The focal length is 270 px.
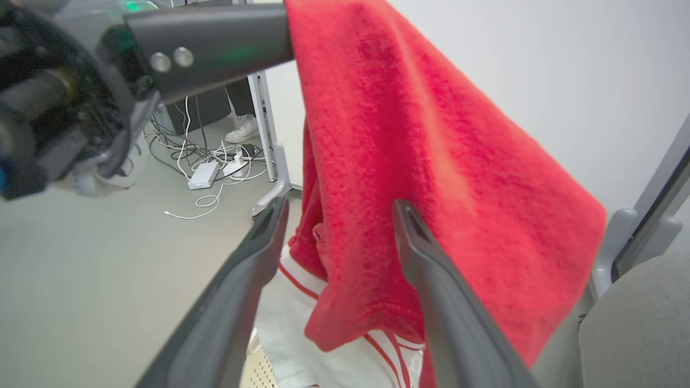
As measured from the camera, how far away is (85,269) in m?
0.797

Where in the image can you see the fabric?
(432,134)

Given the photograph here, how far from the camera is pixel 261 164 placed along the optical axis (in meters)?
1.325

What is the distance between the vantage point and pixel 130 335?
23.89 inches

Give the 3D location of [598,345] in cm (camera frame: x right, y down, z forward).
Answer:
(39.4, 23.6, 38.0)

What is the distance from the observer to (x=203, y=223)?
956 mm

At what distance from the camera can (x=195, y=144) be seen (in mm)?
1557

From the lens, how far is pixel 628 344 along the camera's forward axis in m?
0.315

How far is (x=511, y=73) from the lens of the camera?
20.63 inches

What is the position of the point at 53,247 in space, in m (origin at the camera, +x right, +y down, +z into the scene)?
(-1.038, 0.199, 0.889)

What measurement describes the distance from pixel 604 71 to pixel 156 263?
119.3 centimetres

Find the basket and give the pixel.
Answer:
(259, 372)

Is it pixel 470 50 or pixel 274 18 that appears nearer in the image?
pixel 274 18

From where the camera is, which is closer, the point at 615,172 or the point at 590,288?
the point at 615,172

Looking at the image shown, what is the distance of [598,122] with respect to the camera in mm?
494

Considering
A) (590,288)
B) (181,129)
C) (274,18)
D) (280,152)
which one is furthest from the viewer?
(181,129)

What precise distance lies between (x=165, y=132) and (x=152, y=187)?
69.4 cm

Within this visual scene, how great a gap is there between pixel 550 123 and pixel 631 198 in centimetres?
24.1

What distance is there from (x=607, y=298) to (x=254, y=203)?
3.337 feet
